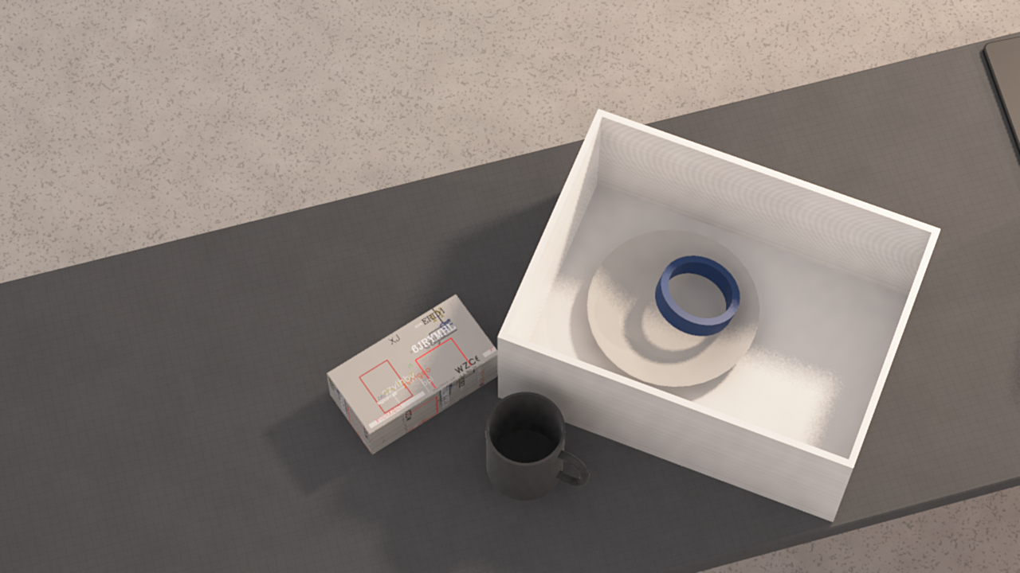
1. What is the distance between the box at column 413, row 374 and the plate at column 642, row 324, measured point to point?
28 cm
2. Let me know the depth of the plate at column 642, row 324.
277 cm
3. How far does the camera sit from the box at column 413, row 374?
268 cm
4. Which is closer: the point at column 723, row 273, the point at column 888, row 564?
The point at column 723, row 273
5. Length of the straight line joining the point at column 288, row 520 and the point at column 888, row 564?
104 cm
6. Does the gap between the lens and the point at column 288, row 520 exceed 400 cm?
Nope
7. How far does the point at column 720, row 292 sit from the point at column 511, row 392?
28 cm
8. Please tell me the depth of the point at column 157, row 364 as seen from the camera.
276 cm
